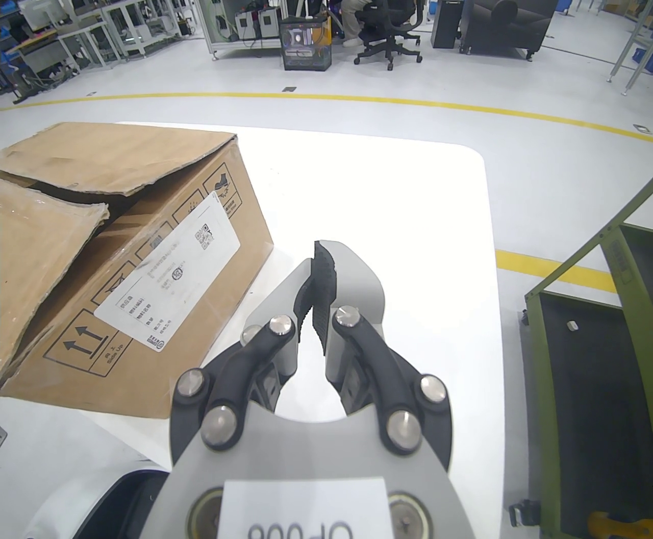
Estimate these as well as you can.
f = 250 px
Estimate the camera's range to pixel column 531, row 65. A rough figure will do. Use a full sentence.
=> The depth of pixel column 531, row 65 is 226 centimeters.
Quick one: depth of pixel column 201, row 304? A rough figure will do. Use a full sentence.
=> The scene depth at pixel column 201, row 304 is 24 centimeters.
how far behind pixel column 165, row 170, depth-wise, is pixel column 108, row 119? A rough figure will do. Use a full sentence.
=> Along the optical axis, pixel column 108, row 119 is offset behind pixel column 165, row 170 by 207 centimeters.
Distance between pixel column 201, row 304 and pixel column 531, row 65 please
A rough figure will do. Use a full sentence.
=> The vector from pixel column 201, row 304 to pixel column 531, row 65 has a length of 371 centimeters.
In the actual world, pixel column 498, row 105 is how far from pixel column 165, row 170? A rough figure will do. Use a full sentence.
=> The real-world distance between pixel column 498, row 105 and pixel column 165, row 170 is approximately 249 centimeters.
